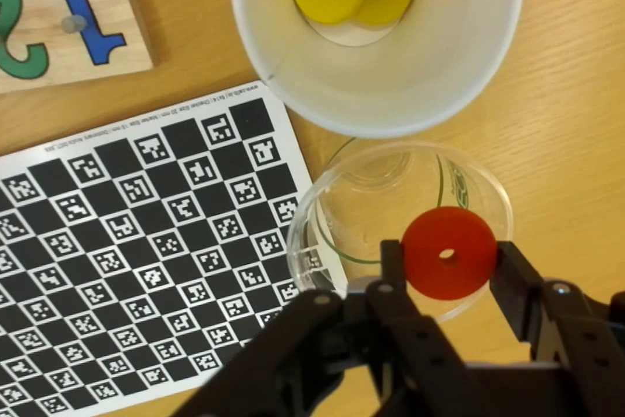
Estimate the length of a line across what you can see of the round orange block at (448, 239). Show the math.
Physical span ≈ 3.7 cm
Opposite edges: (445, 206), (455, 299)
Span in the image = √((455 - 445)² + (299 - 206)²) = 94 px
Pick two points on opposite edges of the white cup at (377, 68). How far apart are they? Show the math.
Physical span ≈ 8.0 cm
Opposite edges: (254, 68), (498, 68)
Span in the image = 498 - 254 = 244 px
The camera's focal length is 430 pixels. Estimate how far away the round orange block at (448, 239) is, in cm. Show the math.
Depth = focal length · physical span / span in the image = 430 · 3.7 / 94 = 16.9 cm
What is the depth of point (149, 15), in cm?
21.8
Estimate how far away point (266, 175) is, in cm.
25.8
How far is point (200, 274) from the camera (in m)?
0.283
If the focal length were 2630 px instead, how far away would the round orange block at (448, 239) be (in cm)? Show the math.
Depth = focal length · physical span / span in the image = 2630 · 3.7 / 94 = 103.5 cm
